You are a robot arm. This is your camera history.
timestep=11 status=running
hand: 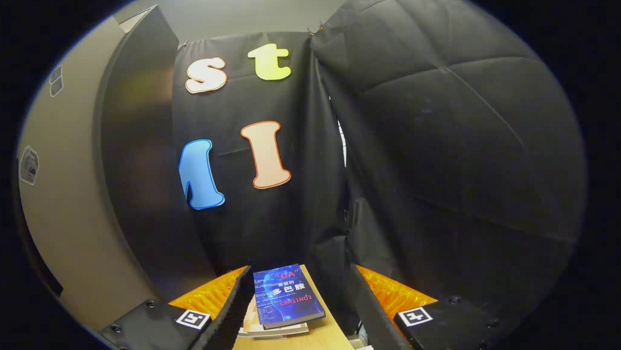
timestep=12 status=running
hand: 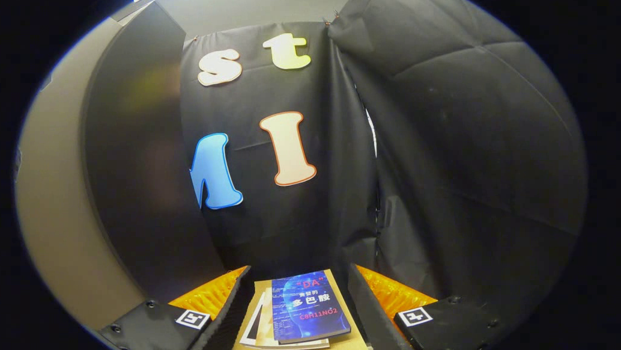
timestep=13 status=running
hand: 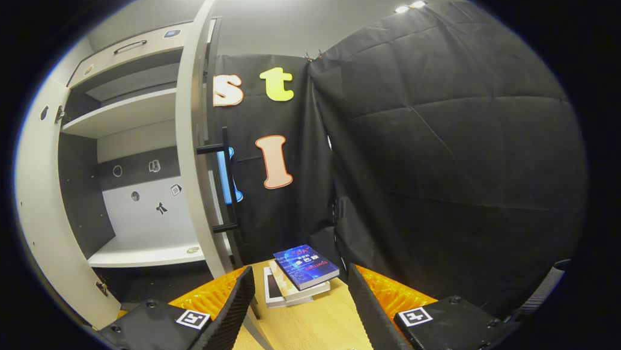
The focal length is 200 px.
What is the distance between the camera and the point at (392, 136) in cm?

69.3

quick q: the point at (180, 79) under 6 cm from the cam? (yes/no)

No.

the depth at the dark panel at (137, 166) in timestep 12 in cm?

22.8

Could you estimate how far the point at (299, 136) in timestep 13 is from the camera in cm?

109.5

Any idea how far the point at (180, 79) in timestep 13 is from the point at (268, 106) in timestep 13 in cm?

93.1

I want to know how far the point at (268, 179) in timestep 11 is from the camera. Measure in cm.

79.7

